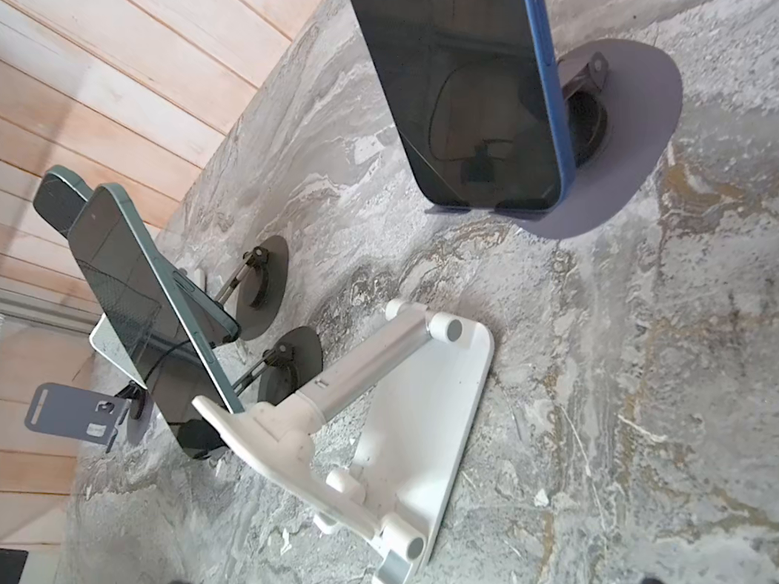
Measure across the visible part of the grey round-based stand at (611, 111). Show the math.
True size ≈ 8.0 cm
Edges: (574, 235), (633, 41)
Size in the image = √((633 - 574)² + (235 - 41)²) = 203 px
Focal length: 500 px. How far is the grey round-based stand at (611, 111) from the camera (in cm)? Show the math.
Distance = focal length · true size / size in the image = 500 · 8.0 / 203 = 19.7 cm
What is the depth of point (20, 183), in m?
0.640
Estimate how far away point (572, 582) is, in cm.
17.2
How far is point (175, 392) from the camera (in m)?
0.286
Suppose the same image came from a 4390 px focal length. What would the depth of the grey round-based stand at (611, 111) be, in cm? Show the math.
Distance = focal length · true size / size in the image = 4390 · 8.0 / 203 = 173.0 cm
